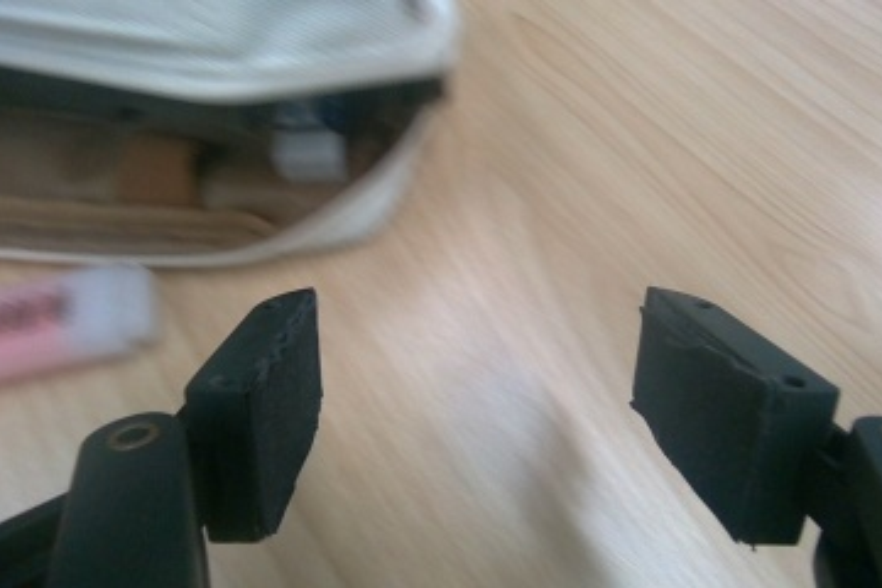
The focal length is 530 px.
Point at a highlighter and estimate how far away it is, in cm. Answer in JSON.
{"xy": [6, 334], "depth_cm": 13.4}
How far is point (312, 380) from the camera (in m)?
0.09
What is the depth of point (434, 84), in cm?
14.3
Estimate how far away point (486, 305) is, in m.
0.15
